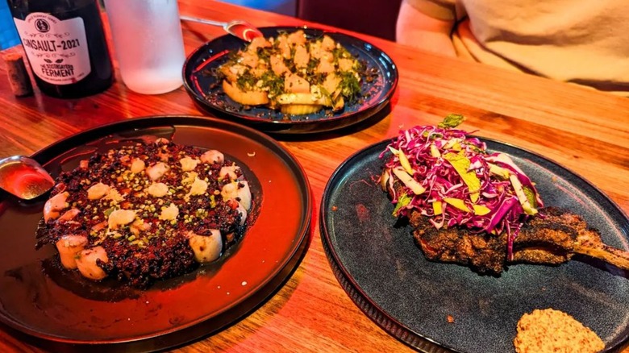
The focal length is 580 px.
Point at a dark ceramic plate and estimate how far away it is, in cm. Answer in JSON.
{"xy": [275, 118], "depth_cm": 47.3}
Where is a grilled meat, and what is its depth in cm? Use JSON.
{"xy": [526, 246], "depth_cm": 37.1}
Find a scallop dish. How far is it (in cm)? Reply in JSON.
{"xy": [145, 213], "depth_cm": 36.5}
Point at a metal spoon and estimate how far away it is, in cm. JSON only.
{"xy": [231, 27], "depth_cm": 59.1}
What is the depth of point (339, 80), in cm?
49.5
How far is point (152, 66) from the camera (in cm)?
51.4
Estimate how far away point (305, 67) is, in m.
0.525
